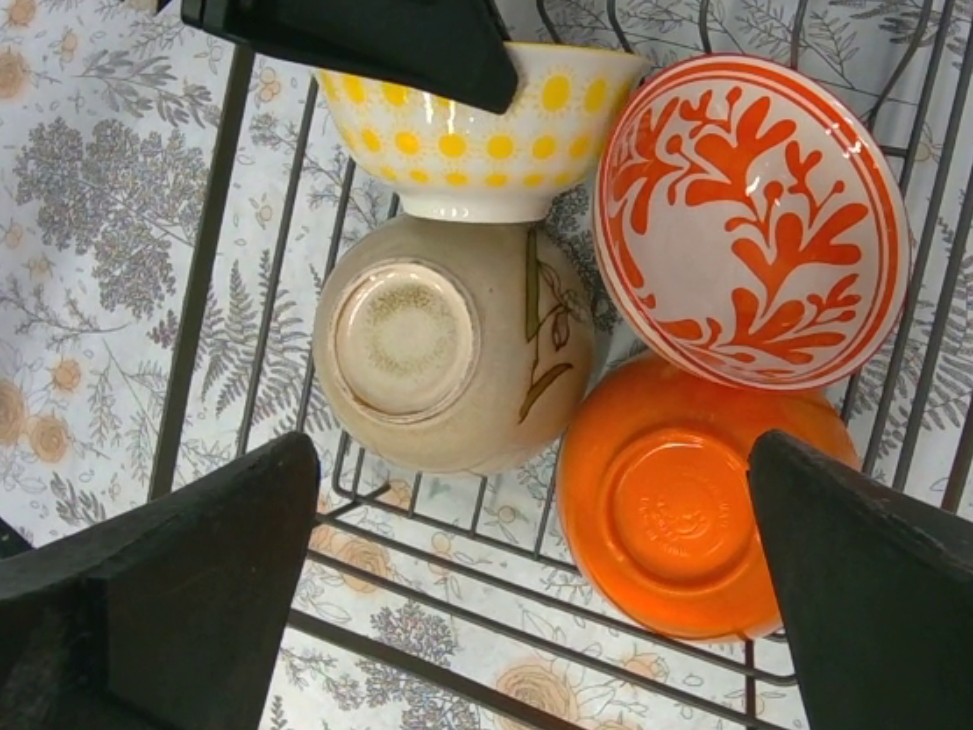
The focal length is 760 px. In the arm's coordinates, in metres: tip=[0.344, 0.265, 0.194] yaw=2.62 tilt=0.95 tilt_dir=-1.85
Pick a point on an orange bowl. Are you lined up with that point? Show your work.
Orange bowl: at (667, 427)
Where the gripper would land if it went straight down: (642, 417)
Gap right in the image ~ 0.009 m
Gap up in the image ~ -0.003 m
Image right, in the arm's axes = (cos(yaw), sin(yaw)) = (cos(2.62), sin(2.62)) = (-0.867, 0.498)
Image up, in the arm's axes = (-sin(yaw), cos(yaw)) = (-0.498, -0.867)
Move = gap right * image right + gap up * image up = 0.009 * (-0.867, 0.498) + (-0.003) * (-0.498, -0.867) = (-0.006, 0.007) m
New position = tip + move = (0.344, 0.265) + (-0.006, 0.007) = (0.338, 0.272) m
Length of the move = sqrt((-0.006)**2 + 0.007**2) = 0.009 m
Lined up (within 0.02 m)? 0.009 < 0.02, so yes
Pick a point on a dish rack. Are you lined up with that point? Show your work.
Dish rack: at (754, 660)
Where the gripper would land if it went straight down: (642, 417)
Gap right in the image ~ 0.033 m
Gap up in the image ~ -0.105 m
Image right, in the arm's axes = (cos(yaw), sin(yaw)) = (cos(2.62), sin(2.62)) = (-0.867, 0.498)
Image up, in the arm's axes = (-sin(yaw), cos(yaw)) = (-0.498, -0.867)
Move = gap right * image right + gap up * image up = 0.033 * (-0.867, 0.498) + (-0.105) * (-0.498, -0.867) = (0.024, 0.107) m
New position = tip + move = (0.344, 0.265) + (0.024, 0.107) = (0.368, 0.372) m
Length of the move = sqrt(0.024**2 + 0.107**2) = 0.110 m
Lined up (within 0.02 m)? 0.110 >= 0.02, so no
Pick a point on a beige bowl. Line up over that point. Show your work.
Beige bowl: at (454, 322)
Where the gripper would land if it went straight down: (642, 417)
Gap right in the image ~ -0.063 m
Gap up in the image ~ 0.034 m
Image right, in the arm's axes = (cos(yaw), sin(yaw)) = (cos(2.62), sin(2.62)) = (-0.867, 0.498)
Image up, in the arm's axes = (-sin(yaw), cos(yaw)) = (-0.498, -0.867)
Move = gap right * image right + gap up * image up = -0.063 * (-0.867, 0.498) + 0.034 * (-0.498, -0.867) = (0.038, -0.061) m
New position = tip + move = (0.344, 0.265) + (0.038, -0.061) = (0.382, 0.204) m
Length of the move = sqrt(0.038**2 + (-0.061)**2) = 0.072 m
Lined up before moving (within 0.02 m)? 0.072 >= 0.02, so no
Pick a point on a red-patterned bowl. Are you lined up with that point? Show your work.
Red-patterned bowl: at (749, 225)
Where the gripper would land if it went straight down: (642, 417)
Gap right in the image ~ 0.034 m
Gap up in the image ~ 0.073 m
Image right, in the arm's axes = (cos(yaw), sin(yaw)) = (cos(2.62), sin(2.62)) = (-0.867, 0.498)
Image up, in the arm's axes = (-sin(yaw), cos(yaw)) = (-0.498, -0.867)
Move = gap right * image right + gap up * image up = 0.034 * (-0.867, 0.498) + 0.073 * (-0.498, -0.867) = (-0.066, -0.046) m
New position = tip + move = (0.344, 0.265) + (-0.066, -0.046) = (0.278, 0.219) m
Length of the move = sqrt((-0.066)**2 + (-0.046)**2) = 0.080 m
Lined up (within 0.02 m)? 0.080 >= 0.02, so no
